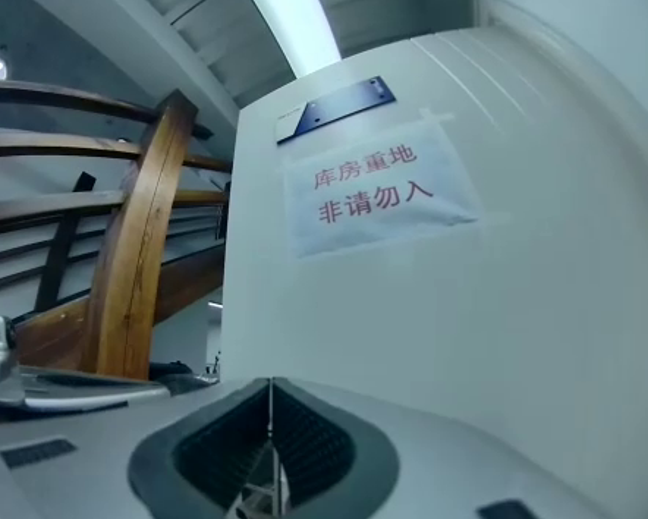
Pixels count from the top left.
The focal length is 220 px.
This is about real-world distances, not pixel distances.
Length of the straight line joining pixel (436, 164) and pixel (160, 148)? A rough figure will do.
82cm.
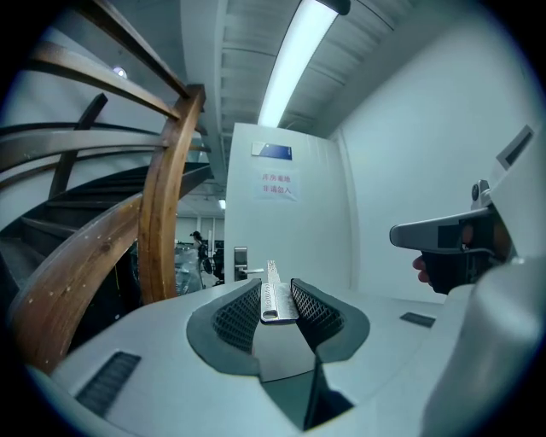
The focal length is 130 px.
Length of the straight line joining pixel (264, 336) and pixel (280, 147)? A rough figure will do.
103cm.
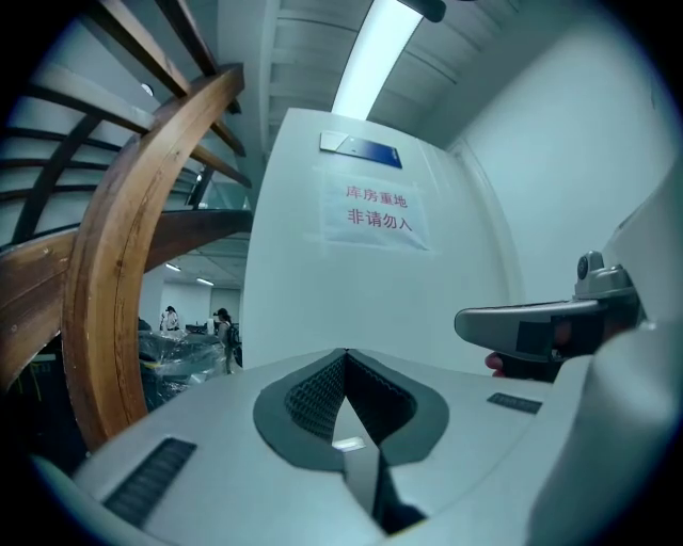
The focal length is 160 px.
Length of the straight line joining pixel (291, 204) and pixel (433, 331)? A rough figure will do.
46cm.
